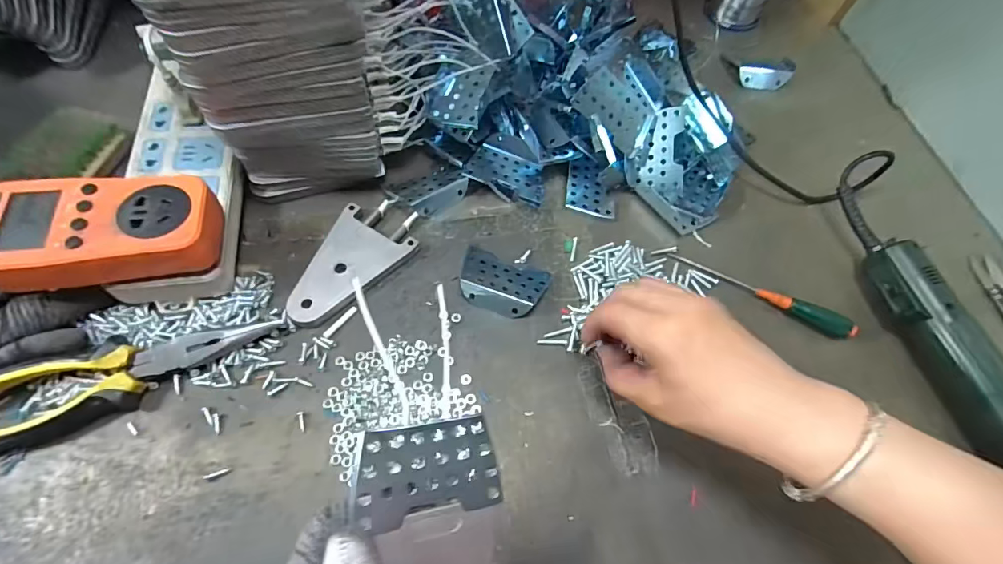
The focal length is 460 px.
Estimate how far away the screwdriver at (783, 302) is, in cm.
37.4
